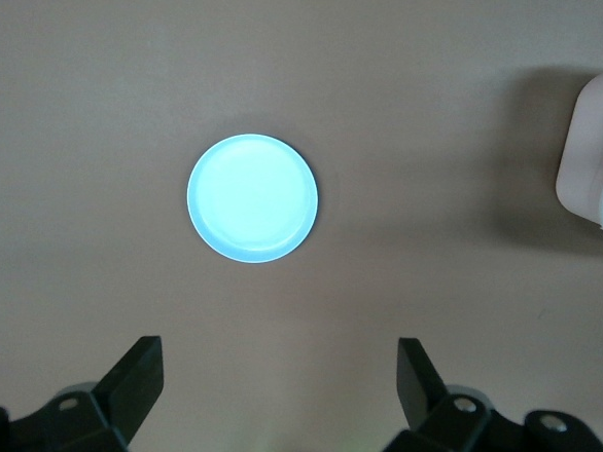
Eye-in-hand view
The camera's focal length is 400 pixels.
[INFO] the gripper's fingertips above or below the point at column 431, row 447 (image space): above
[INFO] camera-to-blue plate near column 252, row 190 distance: 580 millimeters
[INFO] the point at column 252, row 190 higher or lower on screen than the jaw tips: higher
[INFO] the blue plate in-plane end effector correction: 66 millimeters to the left / 54 millimeters up
